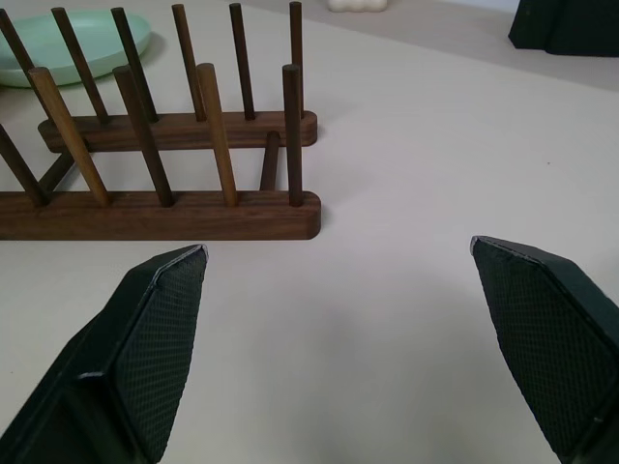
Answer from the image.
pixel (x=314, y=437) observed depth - 143 millimetres
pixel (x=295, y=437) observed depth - 143 millimetres
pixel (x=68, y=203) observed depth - 220 millimetres
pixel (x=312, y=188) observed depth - 253 millimetres
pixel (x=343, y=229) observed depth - 224 millimetres
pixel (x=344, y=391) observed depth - 153 millimetres
